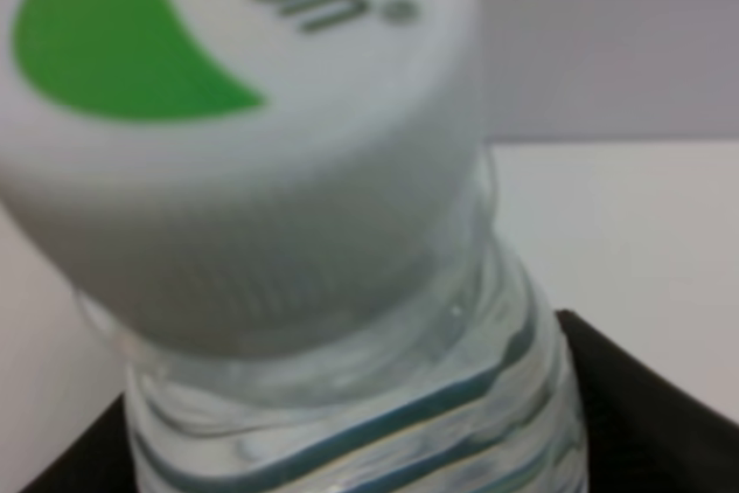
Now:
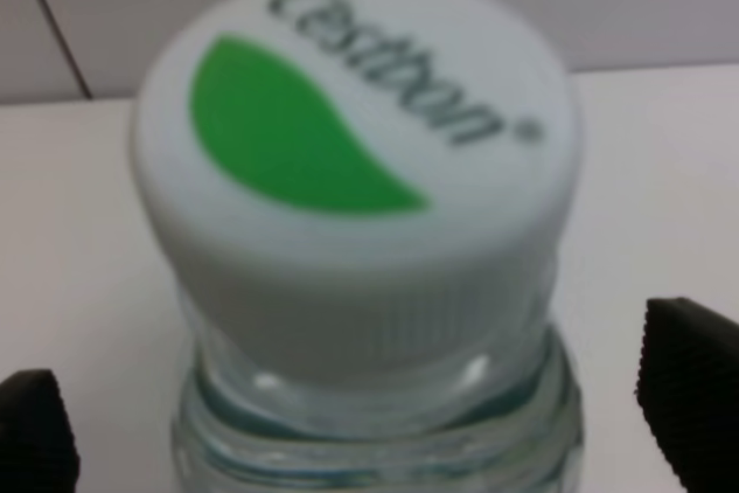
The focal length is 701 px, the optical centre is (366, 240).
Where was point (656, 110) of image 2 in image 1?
[601, 189]
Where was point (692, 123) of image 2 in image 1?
[633, 202]
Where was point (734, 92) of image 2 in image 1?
[672, 175]
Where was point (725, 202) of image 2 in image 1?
[659, 278]
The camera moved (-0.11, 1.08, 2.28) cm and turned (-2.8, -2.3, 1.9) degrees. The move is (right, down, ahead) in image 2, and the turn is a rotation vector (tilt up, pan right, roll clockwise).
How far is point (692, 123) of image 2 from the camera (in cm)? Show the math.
Match in image 1: (633, 202)
Lens distortion: small
Without the rotation = (633, 202) rotated by (2.8, 2.3, -1.9) degrees = (665, 157)
Disparity in y = 157 - 123 = 34 px
Pixels from centre = 157 - 240 = -83 px
Depth = (focal length × move down - pixels from centre × move ahead) / disparity = (701 × 1.08 - (-83) × 2.28) / 34 = (757.08 - (-189.24)) / 34 = 946.32 / 34 = 27.8 cm
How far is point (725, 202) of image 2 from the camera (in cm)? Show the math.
Match in image 1: (659, 278)
Lens distortion: small
Without the rotation = (659, 278) rotated by (2.8, 2.3, -1.9) degrees = (693, 234)
Disparity in x = 693 - 725 = -32 px
Pixels from centre = 693 - 366 = 327 px
Depth = (focal length × move right - pixels from centre × move ahead) / disparity = (701 × (-0.11) - 327 × 2.28) / (-32) = (-77.11 - 745.56) / (-32) = -822.67 / (-32) = 25.7 cm
